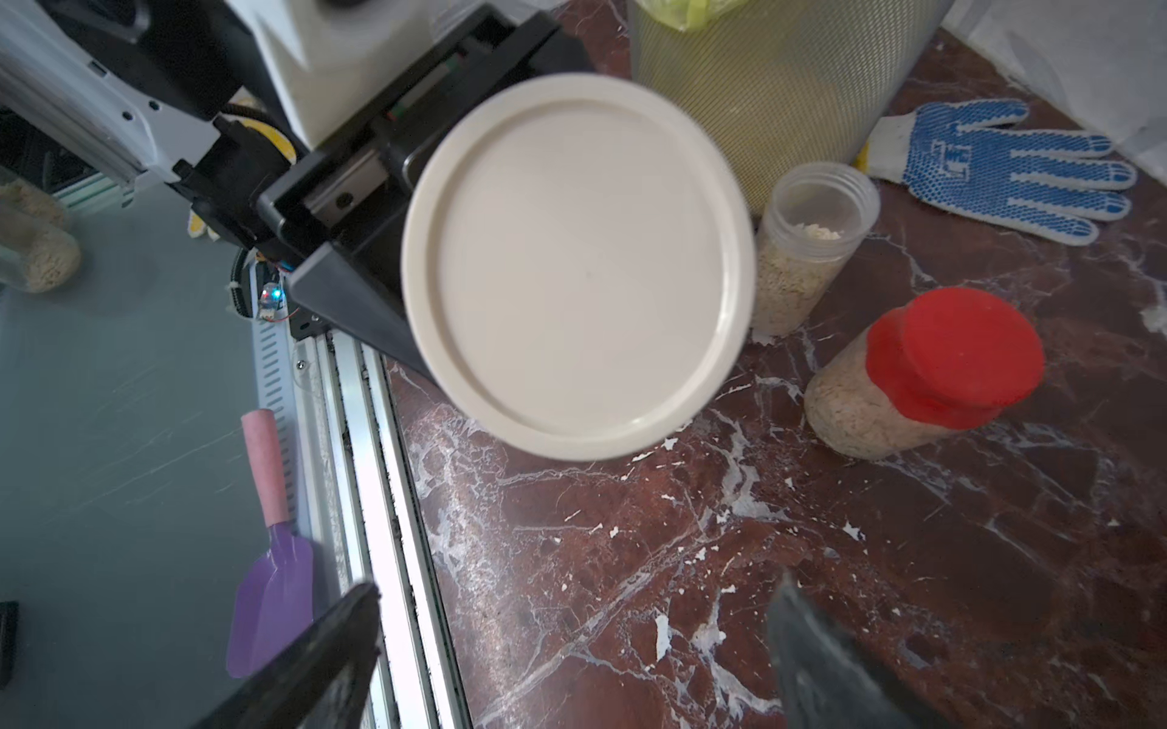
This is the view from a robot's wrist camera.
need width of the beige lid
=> About 7.9 centimetres across.
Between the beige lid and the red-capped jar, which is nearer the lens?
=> It looks like the beige lid is nearer.
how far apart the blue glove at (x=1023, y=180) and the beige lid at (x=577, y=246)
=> ~51.8 centimetres
